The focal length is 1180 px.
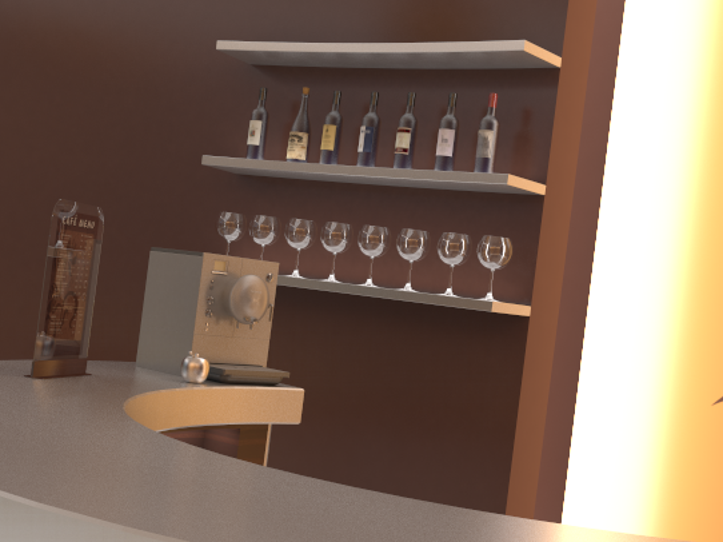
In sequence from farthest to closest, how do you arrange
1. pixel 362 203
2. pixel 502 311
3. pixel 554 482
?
pixel 554 482 > pixel 362 203 > pixel 502 311

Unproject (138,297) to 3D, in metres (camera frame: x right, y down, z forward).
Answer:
(-0.92, 0.11, 4.94)

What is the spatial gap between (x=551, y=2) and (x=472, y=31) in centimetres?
32

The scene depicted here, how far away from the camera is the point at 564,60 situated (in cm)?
410

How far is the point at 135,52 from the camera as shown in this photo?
16.4 ft

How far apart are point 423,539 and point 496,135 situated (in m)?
2.79

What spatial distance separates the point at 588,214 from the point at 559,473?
1.23 meters

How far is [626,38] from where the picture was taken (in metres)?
4.85

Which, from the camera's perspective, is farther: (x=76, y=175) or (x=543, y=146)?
(x=76, y=175)

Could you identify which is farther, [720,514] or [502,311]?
[720,514]

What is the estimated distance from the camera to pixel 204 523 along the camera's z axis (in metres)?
1.37

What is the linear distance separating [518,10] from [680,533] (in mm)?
2034

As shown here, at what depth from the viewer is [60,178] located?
200 inches

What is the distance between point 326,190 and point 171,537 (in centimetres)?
338

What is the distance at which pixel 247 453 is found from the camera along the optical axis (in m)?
3.24

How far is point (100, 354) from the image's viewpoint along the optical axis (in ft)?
16.3

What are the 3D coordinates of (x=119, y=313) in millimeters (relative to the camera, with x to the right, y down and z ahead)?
(-1007, 175, 4962)

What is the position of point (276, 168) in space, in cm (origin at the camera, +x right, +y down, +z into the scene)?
(-31, -38, 442)

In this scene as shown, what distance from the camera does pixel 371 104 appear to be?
14.3 feet

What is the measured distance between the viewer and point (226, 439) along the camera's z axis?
3.24 meters

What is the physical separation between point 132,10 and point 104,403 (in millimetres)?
2997

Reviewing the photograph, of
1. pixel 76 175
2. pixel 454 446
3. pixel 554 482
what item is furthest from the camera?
pixel 554 482

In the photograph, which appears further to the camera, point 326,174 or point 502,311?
point 326,174
